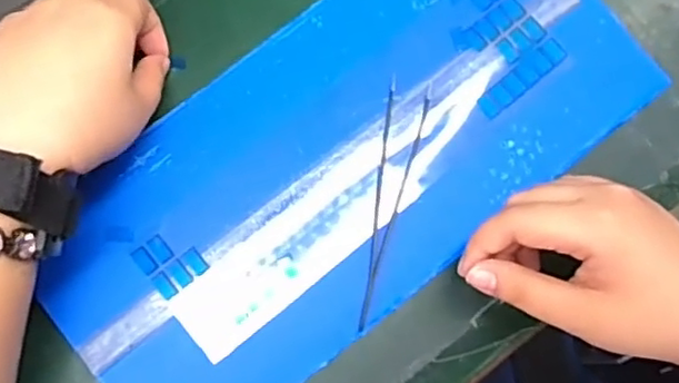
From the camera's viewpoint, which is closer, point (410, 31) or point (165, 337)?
point (165, 337)

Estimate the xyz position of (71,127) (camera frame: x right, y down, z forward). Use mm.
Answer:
(-109, -26, 284)

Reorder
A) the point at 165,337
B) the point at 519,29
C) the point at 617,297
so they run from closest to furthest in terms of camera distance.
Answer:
the point at 617,297 < the point at 165,337 < the point at 519,29

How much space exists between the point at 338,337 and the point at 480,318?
0.074m

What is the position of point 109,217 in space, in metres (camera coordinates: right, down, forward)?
(-0.116, 0.013, 0.349)

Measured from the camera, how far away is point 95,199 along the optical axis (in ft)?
1.144

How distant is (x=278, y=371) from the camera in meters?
0.338

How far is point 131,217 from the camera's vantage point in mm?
350

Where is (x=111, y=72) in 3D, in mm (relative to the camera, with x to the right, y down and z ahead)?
(-100, -52, 305)

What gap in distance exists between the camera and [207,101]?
1.198 feet

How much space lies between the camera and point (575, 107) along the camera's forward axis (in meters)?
0.370

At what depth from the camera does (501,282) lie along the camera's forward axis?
1.018 feet

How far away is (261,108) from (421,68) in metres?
0.089

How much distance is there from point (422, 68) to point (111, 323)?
20.6 centimetres

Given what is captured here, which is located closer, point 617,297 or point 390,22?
point 617,297

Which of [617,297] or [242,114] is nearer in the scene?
[617,297]

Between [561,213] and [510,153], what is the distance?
0.243 ft

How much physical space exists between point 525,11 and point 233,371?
9.55 inches

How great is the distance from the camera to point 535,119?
370 mm

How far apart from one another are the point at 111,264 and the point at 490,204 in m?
0.194

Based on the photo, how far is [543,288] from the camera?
305mm

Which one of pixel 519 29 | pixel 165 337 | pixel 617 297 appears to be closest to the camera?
pixel 617 297

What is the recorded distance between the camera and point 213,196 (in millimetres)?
355
